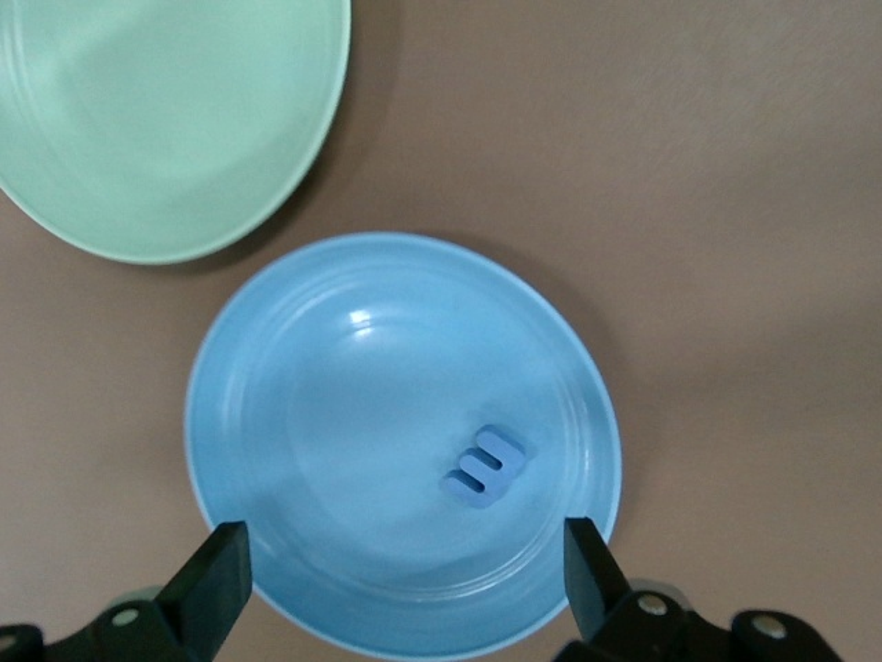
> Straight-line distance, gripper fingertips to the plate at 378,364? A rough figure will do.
The gap is 0.10 meters.
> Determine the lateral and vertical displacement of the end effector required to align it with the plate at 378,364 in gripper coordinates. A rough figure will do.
Move the gripper 0.02 meters left and 0.04 meters up.
